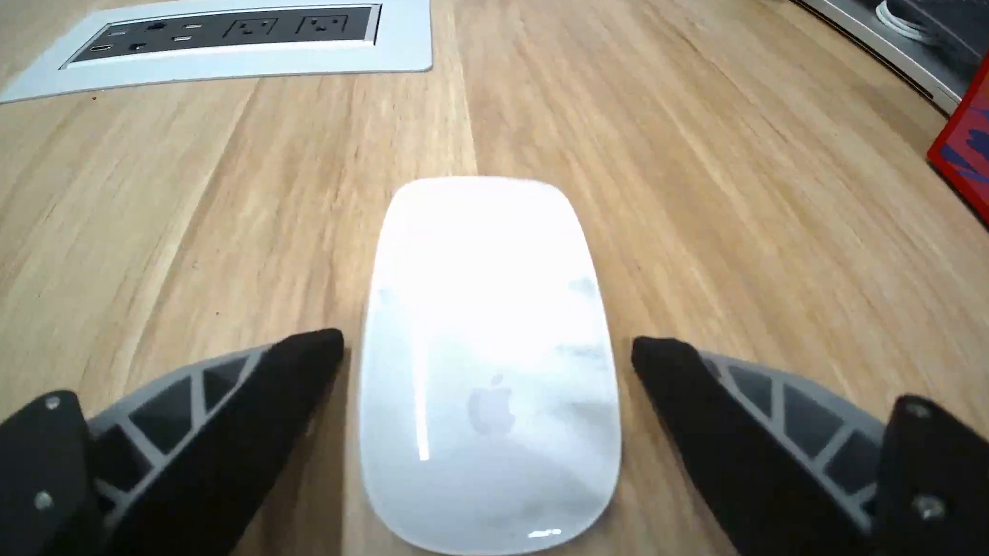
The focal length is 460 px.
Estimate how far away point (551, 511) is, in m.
0.087
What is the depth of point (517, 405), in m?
0.095
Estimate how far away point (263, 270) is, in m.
0.135
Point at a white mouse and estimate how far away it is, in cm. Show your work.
Position in the image: (489, 361)
Endpoints: (360, 366), (615, 366)
Size in the image = 615 - 360 = 255 px
Real size ≈ 5.8 cm
Depth = focal length * real size / size in the image = 460 * 5.8 / 255 = 10.5 cm
